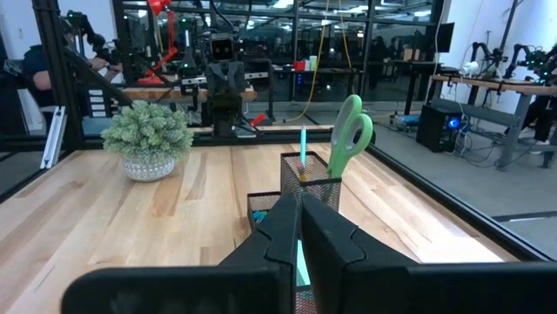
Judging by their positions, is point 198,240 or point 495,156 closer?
point 198,240

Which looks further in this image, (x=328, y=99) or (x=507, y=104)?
(x=328, y=99)

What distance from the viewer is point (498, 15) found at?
11.446ft

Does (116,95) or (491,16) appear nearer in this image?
(116,95)

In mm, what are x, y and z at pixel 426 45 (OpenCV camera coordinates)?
(1947, -1421, 3656)

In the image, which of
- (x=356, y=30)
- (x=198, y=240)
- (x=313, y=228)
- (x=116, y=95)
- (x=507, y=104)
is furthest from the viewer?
(x=356, y=30)

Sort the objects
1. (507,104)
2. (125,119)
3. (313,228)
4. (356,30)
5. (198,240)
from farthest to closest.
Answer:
(356,30) → (507,104) → (125,119) → (198,240) → (313,228)

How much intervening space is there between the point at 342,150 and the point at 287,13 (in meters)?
4.140

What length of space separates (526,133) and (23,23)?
17.890 ft

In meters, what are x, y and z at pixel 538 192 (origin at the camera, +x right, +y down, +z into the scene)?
(2.239, 0.320, 2.402)

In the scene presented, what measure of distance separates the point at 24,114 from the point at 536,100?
5.335 metres

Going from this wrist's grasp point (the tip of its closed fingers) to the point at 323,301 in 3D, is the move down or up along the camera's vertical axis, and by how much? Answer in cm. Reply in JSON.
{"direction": "down", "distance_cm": 2.1}

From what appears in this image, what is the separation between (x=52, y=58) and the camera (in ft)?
1.986

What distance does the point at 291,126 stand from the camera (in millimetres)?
907

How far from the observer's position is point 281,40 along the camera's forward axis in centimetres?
404.5

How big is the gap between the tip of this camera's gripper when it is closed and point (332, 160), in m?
0.236

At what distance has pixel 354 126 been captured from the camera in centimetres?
30.4

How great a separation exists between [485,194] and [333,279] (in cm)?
286.1

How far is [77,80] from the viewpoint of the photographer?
0.644 m

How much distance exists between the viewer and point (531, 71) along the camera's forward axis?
9.169 ft

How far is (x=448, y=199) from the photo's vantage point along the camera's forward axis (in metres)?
0.474

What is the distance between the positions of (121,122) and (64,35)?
12.13 inches

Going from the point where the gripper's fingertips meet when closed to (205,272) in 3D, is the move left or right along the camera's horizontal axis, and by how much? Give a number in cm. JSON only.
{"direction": "left", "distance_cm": 1.9}

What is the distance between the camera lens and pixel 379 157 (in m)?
0.682

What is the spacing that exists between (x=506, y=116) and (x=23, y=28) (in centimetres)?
509.7

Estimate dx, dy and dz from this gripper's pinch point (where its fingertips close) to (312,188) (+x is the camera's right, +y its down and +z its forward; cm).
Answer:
(3.1, 2.1, 22.1)

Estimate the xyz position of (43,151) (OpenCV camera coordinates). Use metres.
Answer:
(-0.540, -0.008, 0.644)
